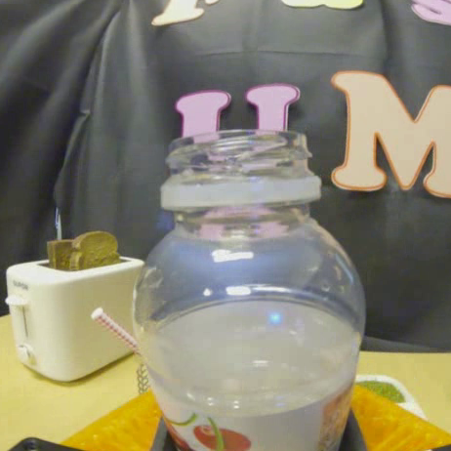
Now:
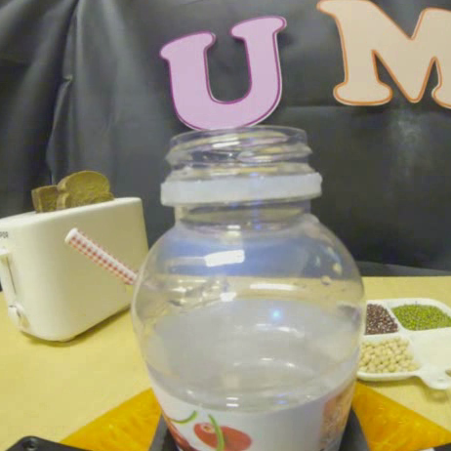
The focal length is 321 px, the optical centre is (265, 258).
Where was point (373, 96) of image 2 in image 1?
[368, 181]
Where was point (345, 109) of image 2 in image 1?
[340, 191]
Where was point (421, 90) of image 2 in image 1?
[414, 177]
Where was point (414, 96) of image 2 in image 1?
[406, 183]
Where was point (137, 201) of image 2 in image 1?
[141, 264]
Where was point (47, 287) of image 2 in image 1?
[58, 338]
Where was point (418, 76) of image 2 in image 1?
[413, 162]
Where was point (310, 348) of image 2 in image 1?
moved
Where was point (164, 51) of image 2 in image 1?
[180, 104]
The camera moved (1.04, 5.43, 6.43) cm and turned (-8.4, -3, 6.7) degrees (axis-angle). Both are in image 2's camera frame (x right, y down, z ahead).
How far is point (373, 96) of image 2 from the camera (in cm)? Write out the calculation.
In image 1: (368, 181)
Lens distortion: too large to triangulate
Depth ≈ 50.5 cm
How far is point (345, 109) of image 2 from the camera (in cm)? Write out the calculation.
In image 1: (340, 191)
Lens distortion: too large to triangulate
Depth ≈ 53.1 cm
